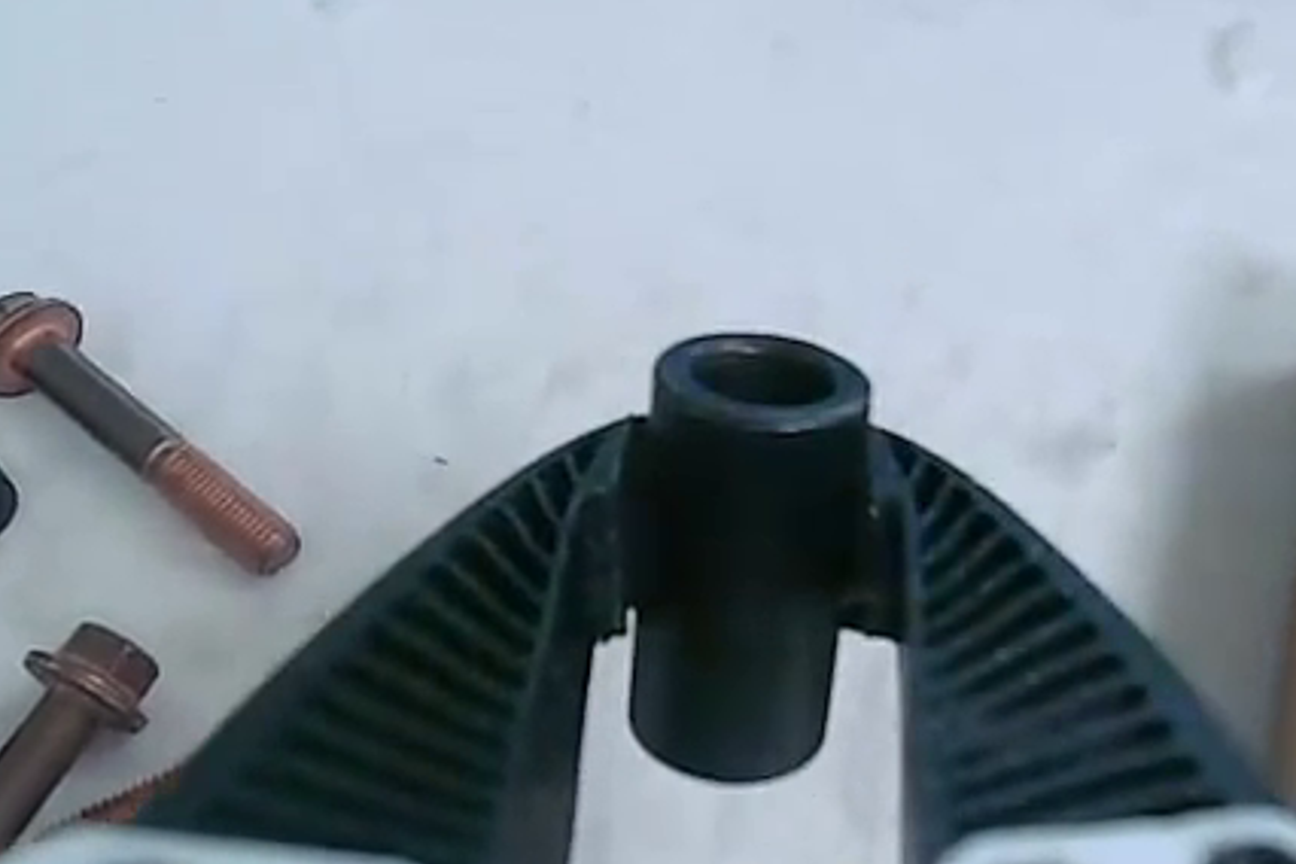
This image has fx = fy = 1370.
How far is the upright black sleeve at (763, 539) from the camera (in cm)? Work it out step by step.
Actual span ≈ 4.1 cm
Endpoints: (763, 336), (763, 780)
Span in the image = 780 − 336 = 444 px
Distance from the camera = focal length × actual span / span in the image = 1370 × 4.1 / 444 = 12.7 cm
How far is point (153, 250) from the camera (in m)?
0.29
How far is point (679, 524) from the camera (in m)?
0.12
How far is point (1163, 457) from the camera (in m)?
0.27
